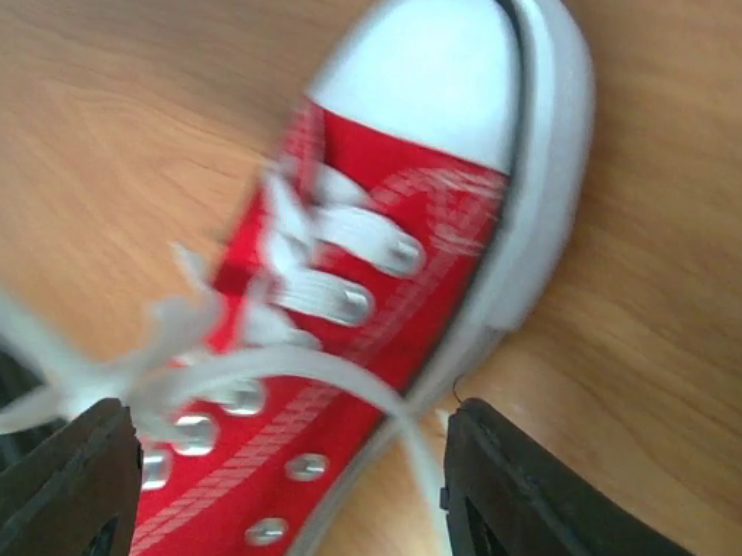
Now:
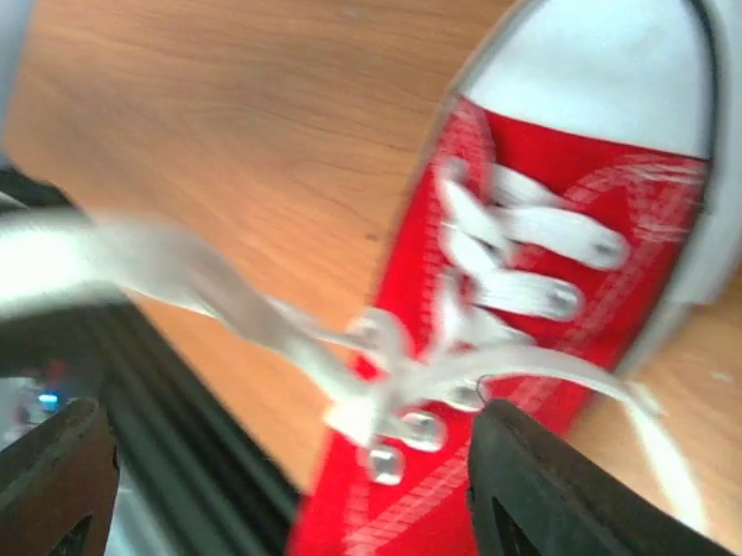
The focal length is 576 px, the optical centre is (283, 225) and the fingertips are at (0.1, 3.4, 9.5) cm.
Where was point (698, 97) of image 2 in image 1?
[507, 112]
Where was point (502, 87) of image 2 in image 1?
[339, 86]
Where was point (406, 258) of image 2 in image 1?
[235, 256]
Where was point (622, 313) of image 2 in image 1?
[413, 326]
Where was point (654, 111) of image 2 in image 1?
[465, 121]
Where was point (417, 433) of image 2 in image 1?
[186, 434]
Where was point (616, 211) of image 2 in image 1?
[416, 216]
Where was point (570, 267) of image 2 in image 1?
[365, 270]
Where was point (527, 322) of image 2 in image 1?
[316, 325]
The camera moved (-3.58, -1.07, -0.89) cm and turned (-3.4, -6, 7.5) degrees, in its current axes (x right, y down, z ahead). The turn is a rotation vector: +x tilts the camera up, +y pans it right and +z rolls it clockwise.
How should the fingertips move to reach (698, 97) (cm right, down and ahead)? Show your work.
In image 1: (507, 112)
Lens distortion: small
With the camera's turn undone = (507, 112) rotated by (3.4, 6, -7.5) degrees = (563, 35)
Disparity in x = 563 - 698 = -135 px
Pixels from centre = 563 - 283 = 280 px
Depth = (focal length · move right - pixels from centre · move ahead) / disparity = (576 · (-3.58) - 280 · (-0.89)) / (-135) = (-2062.08 - (-249.2)) / (-135) = -1812.88 / (-135) = 13.4 cm
Right of the camera = (x - centre x) · depth / focal length = (698 - 283) · 13.4 / 576 = 9.7 cm
Down from the camera = (y - centre y) · depth / focal length = (97 - 225) · 13.4 / 576 = -3.0 cm
Offset = (right, down, depth) - fingertips = (9.7, -3.0, 13.4) - (0.1, 3.4, 9.5) = (9.6, -6.4, 3.9) cm
Would closing now pinch that exact spot? no
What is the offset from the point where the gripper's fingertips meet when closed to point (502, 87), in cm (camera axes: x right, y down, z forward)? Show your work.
In image 1: (339, 86)
Lens distortion: small
With the camera's turn undone = (339, 86) rotated by (3.4, 6, -7.5) degrees = (380, 37)
Disparity in x = 380 - 502 = -122 px
Pixels from centre = 380 - 283 = 97 px
Depth = (focal length · move right - pixels from centre · move ahead) / disparity = (576 · (-3.58) - 97 · (-0.89)) / (-122) = (-2062.08 - (-86.33)) / (-122) = -1975.75 / (-122) = 16.2 cm
Right of the camera = (x - centre x) · depth / focal length = (502 - 283) · 16.2 / 576 = 6.2 cm
Down from the camera = (y - centre y) · depth / focal length = (87 - 225) · 16.2 / 576 = -3.9 cm
Offset = (right, down, depth) - fingertips = (6.2, -3.9, 16.2) - (0.1, 3.4, 9.5) = (6.1, -7.3, 6.7) cm
Would closing now pinch that exact spot? no
